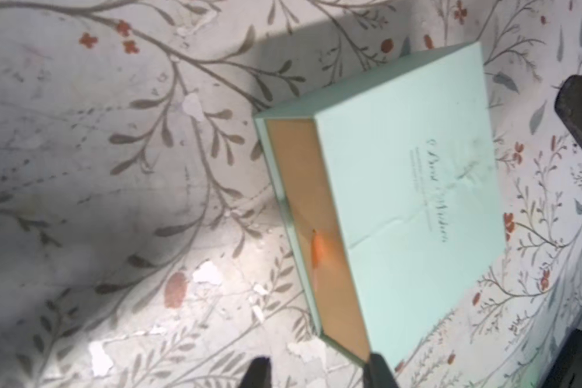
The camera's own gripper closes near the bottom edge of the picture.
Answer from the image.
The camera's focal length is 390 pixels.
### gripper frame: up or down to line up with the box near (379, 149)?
up

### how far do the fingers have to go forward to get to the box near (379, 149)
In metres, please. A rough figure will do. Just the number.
0.05

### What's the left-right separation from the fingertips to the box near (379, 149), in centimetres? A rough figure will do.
right: 2

